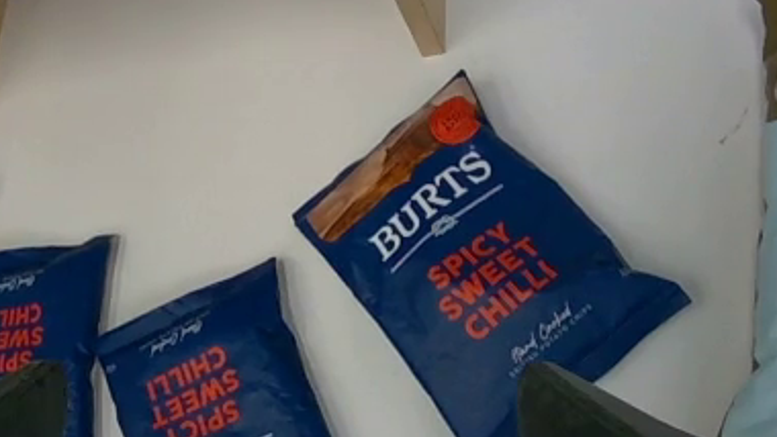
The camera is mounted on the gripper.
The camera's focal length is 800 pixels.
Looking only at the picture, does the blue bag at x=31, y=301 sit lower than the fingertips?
No
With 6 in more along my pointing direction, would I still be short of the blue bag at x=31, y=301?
Yes
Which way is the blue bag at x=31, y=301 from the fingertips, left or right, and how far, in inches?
left by 7.0
